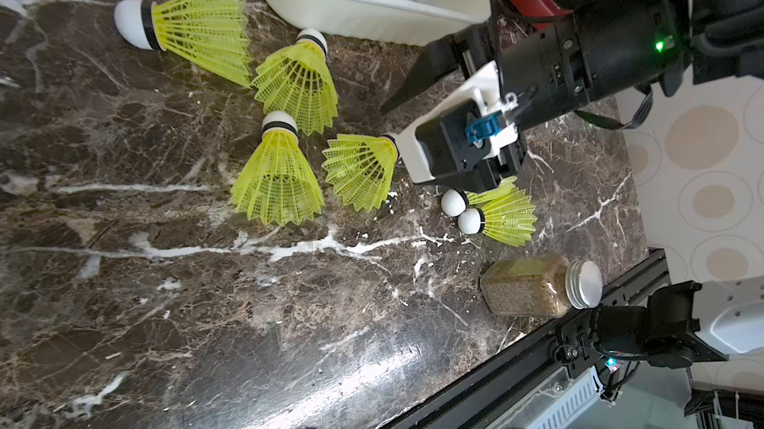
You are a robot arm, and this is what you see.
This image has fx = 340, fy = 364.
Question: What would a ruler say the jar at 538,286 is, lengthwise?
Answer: About 11.9 centimetres.

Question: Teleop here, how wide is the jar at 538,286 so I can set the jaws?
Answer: About 5.6 centimetres.

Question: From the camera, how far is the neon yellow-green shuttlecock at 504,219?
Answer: About 36.8 centimetres.

